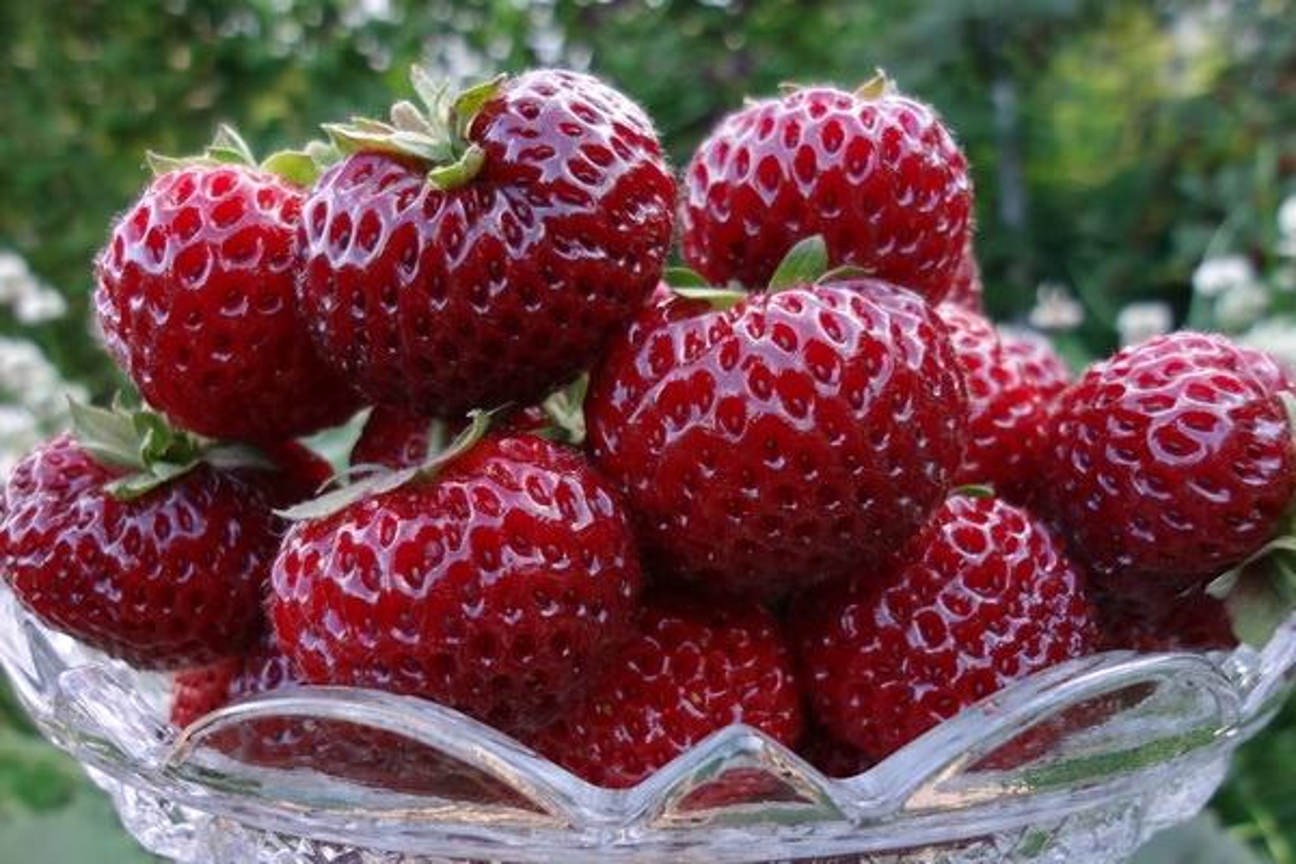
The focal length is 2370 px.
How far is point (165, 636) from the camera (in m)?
0.258
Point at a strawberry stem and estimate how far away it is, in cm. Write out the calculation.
Location: (394, 476)
Edge pixels: (290, 521), (506, 409)
Apparent size = √((506 - 290)² + (521 - 409)²) = 243 px
Actual size ≈ 2.4 cm
Distance = focal length · actual size / apparent size = 2370 · 2.4 / 243 = 23.4 cm
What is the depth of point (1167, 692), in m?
0.231
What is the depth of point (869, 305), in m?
0.239
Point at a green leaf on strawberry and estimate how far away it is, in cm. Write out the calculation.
Location: (150, 448)
Edge pixels: (74, 433), (273, 469)
Apparent size = √((273 - 74)² + (469 - 433)²) = 202 px
Actual size ≈ 2.2 cm
Distance = focal length · actual size / apparent size = 2370 · 2.2 / 202 = 25.8 cm
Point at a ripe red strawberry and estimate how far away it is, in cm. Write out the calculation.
Location: (780, 433)
Edge pixels: (595, 459), (962, 398)
Apparent size = √((962 - 595)² + (459 - 398)²) = 372 px
Actual size ≈ 3.7 cm
Distance = focal length · actual size / apparent size = 2370 · 3.7 / 372 = 23.6 cm
